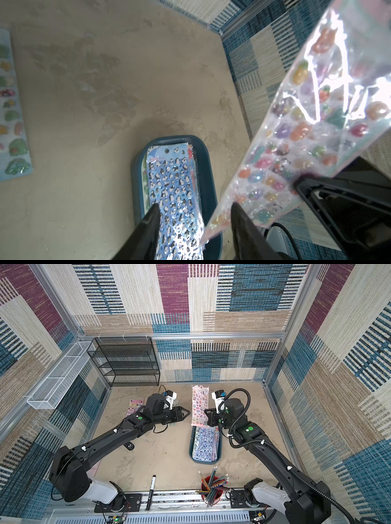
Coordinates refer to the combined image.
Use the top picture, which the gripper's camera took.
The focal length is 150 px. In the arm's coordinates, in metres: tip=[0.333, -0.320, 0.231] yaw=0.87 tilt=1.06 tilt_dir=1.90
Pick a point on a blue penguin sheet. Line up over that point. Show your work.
Blue penguin sheet: at (173, 180)
Spot straight below the gripper: (109, 196)
Error right in the picture ≈ 0.097 m
Error up in the picture ≈ 0.024 m
Picture right, in the arm's axes = (cos(yaw), sin(yaw)) = (cos(0.87), sin(0.87)) = (0.645, 0.764)
Picture up, in the arm's axes = (-sin(yaw), cos(yaw)) = (-0.764, 0.645)
Move = error right × picture right + error up × picture up = 0.097 × (0.645, 0.764) + 0.024 × (-0.764, 0.645) = (0.044, 0.090) m
Target = tip + move = (0.333, -0.320) + (0.044, 0.090) = (0.377, -0.230) m
Length of the move = √(0.044² + 0.090²) = 0.100 m
Lined up before moving (within 0.02 m)? 0.100 ≥ 0.02, so no
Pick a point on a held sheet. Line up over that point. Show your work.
Held sheet: at (310, 135)
Spot straight below the gripper: (109, 196)
Error right in the picture ≈ 0.058 m
Error up in the picture ≈ 0.045 m
Picture right, in the arm's axes = (cos(yaw), sin(yaw)) = (cos(0.87), sin(0.87)) = (0.645, 0.764)
Picture up, in the arm's axes = (-sin(yaw), cos(yaw)) = (-0.764, 0.645)
Move = error right × picture right + error up × picture up = 0.058 × (0.645, 0.764) + 0.045 × (-0.764, 0.645) = (0.003, 0.073) m
Target = tip + move = (0.333, -0.320) + (0.003, 0.073) = (0.336, -0.247) m
Length of the move = √(0.003² + 0.073²) = 0.073 m
Lined up before moving (within 0.02 m)? 0.073 ≥ 0.02, so no
